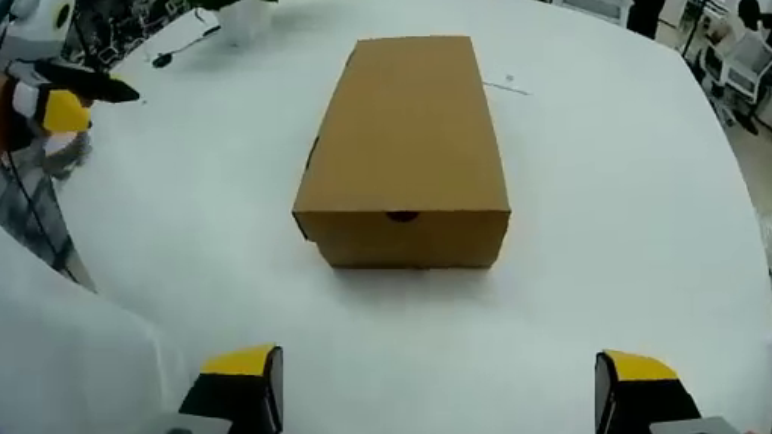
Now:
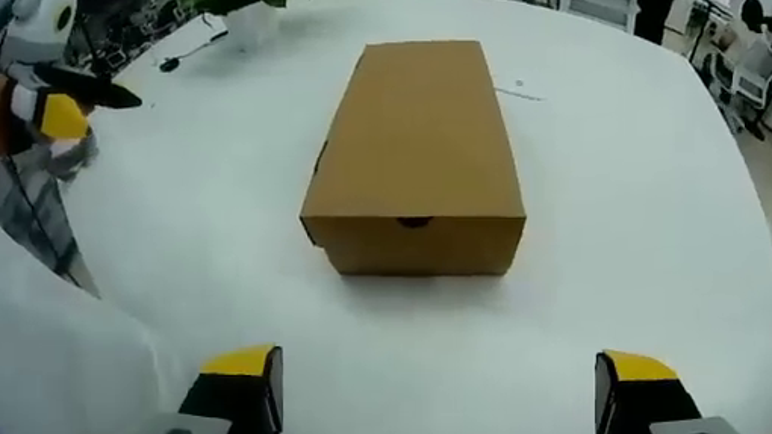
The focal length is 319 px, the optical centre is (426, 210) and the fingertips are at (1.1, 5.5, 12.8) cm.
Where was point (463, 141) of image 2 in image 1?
[451, 137]
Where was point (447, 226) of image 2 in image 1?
[435, 220]
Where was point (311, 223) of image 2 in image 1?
[303, 217]
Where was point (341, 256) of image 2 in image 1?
[333, 250]
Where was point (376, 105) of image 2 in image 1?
[366, 101]
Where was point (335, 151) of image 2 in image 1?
[326, 148]
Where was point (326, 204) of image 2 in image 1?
[318, 200]
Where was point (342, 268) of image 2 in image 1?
[334, 261]
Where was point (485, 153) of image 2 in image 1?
[471, 148]
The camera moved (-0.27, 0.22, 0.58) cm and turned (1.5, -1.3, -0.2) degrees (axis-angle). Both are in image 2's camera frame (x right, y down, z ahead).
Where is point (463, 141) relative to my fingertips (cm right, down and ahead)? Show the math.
Same point in image 1: (451, 137)
Lens distortion: small
With the camera's turn undone = (451, 137) rotated by (-1.5, 1.3, 0.2) degrees = (458, 146)
Shift in x = 458 - 463 = -5 px, too small to triangulate
Estimated depth ~ 25.1 cm
Right of the camera ~ 3.0 cm
Down from the camera ~ -5.6 cm
Offset = (right, down, depth) - fingertips = (3.0, -5.6, 25.1) - (1.1, 5.5, 12.8) = (1.9, -11.1, 12.3) cm
Between the fingers? no
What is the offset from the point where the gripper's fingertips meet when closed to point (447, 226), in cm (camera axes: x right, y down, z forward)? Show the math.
Same point in image 1: (435, 220)
Lens distortion: small
With the camera's turn undone = (435, 220) rotated by (-1.5, 1.3, 0.2) degrees = (442, 228)
Shift in x = 442 - 447 = -5 px, too small to triangulate
Estimated depth ~ 21.4 cm
Right of the camera = (x - centre x) * depth / focal length = (447 - 426) * 21.4 / 319 = 1.4 cm
Down from the camera = (y - centre y) * depth / focal length = (226 - 210) * 21.4 / 319 = 1.1 cm
Offset = (right, down, depth) - fingertips = (1.4, 1.1, 21.4) - (1.1, 5.5, 12.8) = (0.3, -4.4, 8.6) cm
Between the fingers? no
